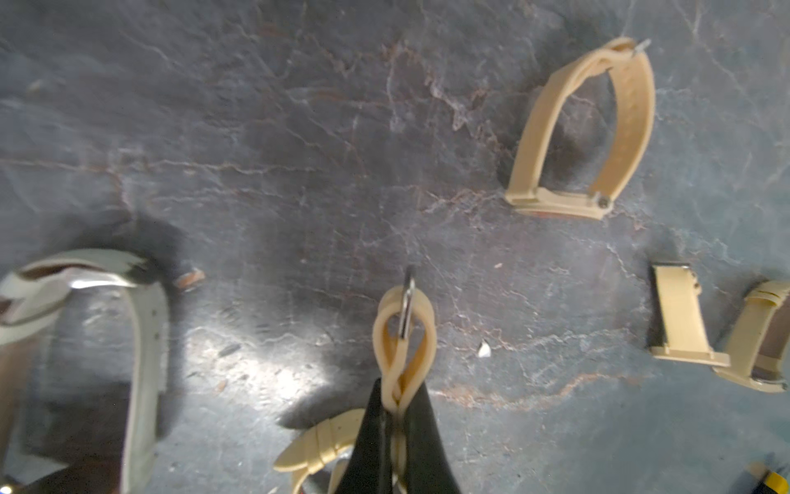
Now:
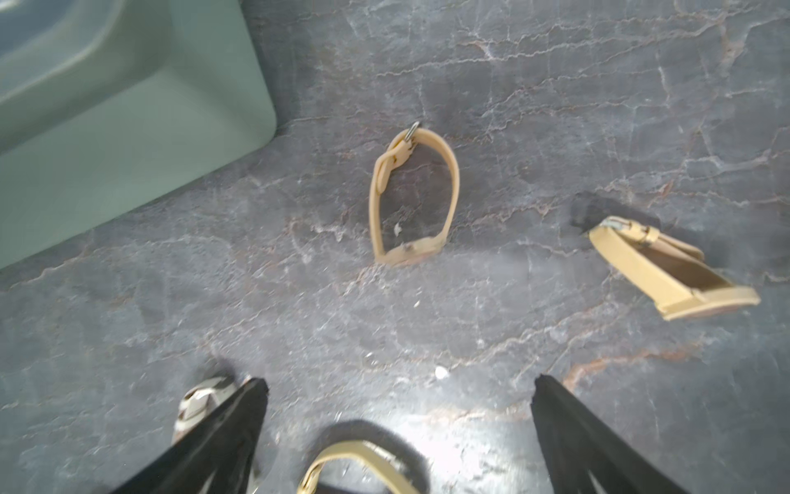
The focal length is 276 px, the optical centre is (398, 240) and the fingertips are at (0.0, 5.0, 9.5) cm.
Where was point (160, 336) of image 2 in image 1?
out of view
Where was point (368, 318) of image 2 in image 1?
[438, 258]
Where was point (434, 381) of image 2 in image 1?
[471, 358]
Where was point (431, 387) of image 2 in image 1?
[465, 363]
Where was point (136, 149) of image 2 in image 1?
out of view
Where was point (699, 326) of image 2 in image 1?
[652, 364]
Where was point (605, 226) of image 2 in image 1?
[685, 270]
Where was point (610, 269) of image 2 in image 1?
[641, 301]
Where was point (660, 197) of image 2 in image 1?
[692, 259]
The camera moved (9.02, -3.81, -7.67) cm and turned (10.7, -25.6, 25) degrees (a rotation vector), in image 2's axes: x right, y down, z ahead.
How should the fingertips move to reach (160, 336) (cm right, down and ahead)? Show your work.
Same point in image 1: out of view, so can't triangulate
Depth by eye ≈ 18.5 cm
Right of the camera ≈ -16.0 cm
Down from the camera ≈ 6.1 cm
From the fingertips = (right, down, depth) − fingertips = (-16.0, 6.1, 18.5) − (0.0, 5.0, 9.5) = (-16.0, 1.1, 9.0) cm
Between the fingers? no
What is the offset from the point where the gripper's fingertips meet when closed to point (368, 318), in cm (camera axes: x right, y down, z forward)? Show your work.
Same point in image 1: (438, 258)
Lens distortion: small
With the camera's turn undone = (438, 258) rotated by (-10.7, 25.6, -25) degrees = (600, 265)
Parallax in x = 600 − 368 = 232 px
Pixels from centre = 600 − 398 = 202 px
Depth = (focal length × move right − pixels from centre × move ahead) / parallax = (276 × 9.02 − 202 × (-7.67)) / 232 = (2489.52 − (-1549.34)) / 232 = 4038.86 / 232 = 17.4 cm
Right of the camera ≈ -1.9 cm
Down from the camera ≈ 4.7 cm
From the fingertips = (right, down, depth) − fingertips = (-1.9, 4.7, 17.4) − (0.0, 5.0, 9.5) = (-1.9, -0.3, 7.9) cm
Between the fingers? no
